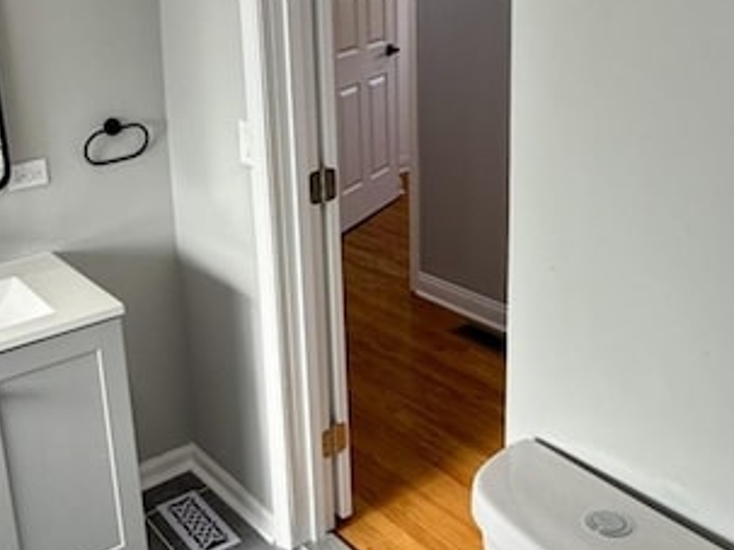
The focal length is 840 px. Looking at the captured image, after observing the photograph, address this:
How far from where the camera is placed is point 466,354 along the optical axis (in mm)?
3414

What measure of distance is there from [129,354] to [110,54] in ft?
2.88

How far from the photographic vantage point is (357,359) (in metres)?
3.37

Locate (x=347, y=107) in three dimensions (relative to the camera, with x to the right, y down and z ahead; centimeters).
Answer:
(-11, -89, 441)

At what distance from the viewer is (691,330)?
3.69 feet

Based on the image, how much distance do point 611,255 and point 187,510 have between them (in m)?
1.72

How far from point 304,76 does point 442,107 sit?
1.63 metres

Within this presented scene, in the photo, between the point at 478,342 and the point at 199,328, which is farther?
the point at 478,342

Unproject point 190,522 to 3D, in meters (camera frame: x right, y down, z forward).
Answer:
(-0.52, 0.70, 2.44)

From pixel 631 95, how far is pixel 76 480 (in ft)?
4.82

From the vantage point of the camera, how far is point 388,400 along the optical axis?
310 cm

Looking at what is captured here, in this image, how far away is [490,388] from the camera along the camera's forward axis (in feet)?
10.4

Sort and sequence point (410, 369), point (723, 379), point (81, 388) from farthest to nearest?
point (410, 369), point (81, 388), point (723, 379)

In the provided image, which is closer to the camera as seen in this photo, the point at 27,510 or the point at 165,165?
the point at 27,510

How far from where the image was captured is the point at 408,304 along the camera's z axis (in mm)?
3861

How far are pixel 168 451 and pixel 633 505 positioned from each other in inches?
67.9

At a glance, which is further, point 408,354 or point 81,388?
point 408,354

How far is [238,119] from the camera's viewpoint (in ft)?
6.60

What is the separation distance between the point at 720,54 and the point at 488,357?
2.46m

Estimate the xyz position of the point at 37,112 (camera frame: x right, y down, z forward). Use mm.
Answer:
(-852, -417, 2034)

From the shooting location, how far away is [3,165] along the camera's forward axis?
2002 millimetres

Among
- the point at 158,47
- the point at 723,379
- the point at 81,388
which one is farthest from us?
the point at 158,47

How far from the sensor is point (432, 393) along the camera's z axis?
315 centimetres
